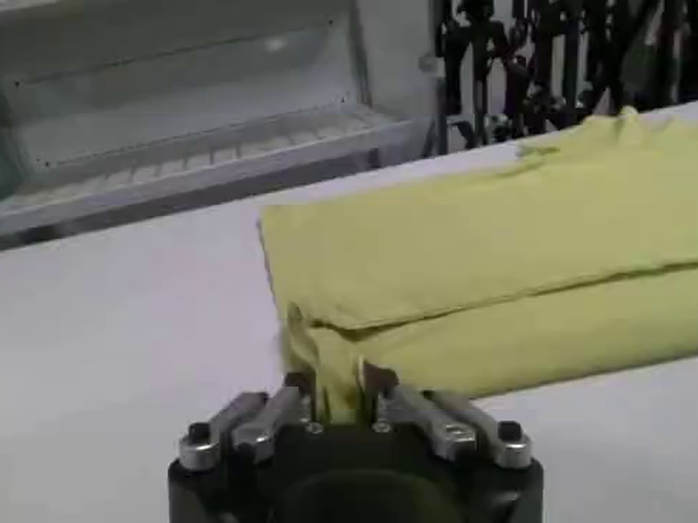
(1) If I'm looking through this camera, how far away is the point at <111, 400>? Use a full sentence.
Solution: From the viewpoint of this photo, the point at <111, 400> is 0.235 m away.
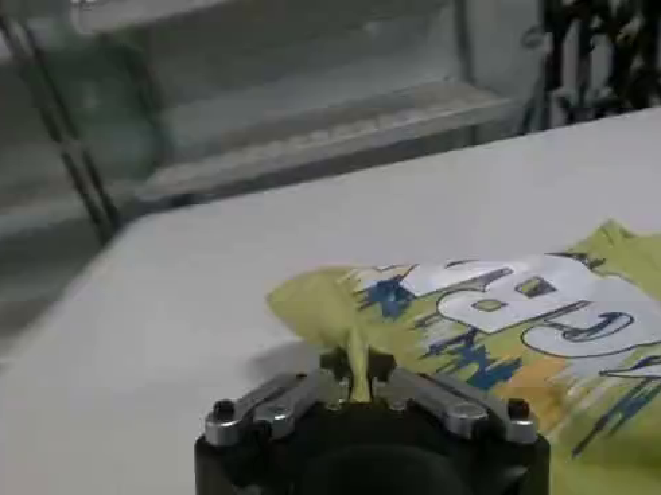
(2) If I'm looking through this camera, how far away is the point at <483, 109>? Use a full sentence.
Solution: From the viewpoint of this photo, the point at <483, 109> is 0.999 m away.
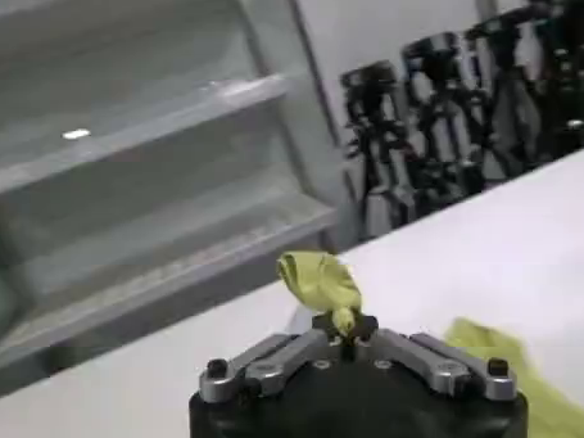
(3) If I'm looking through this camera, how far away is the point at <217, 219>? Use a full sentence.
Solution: From the viewpoint of this photo, the point at <217, 219> is 1.446 m away.
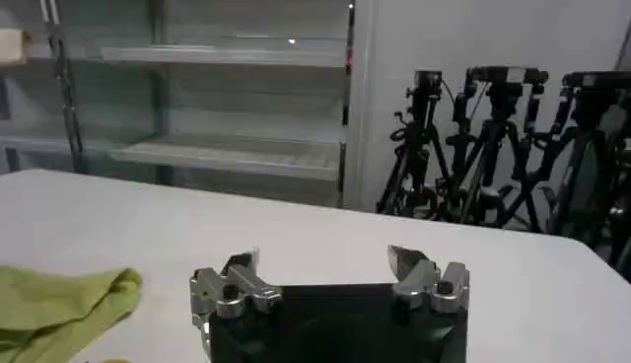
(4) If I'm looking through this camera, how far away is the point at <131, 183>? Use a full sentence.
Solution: From the viewpoint of this photo, the point at <131, 183> is 0.713 m away.
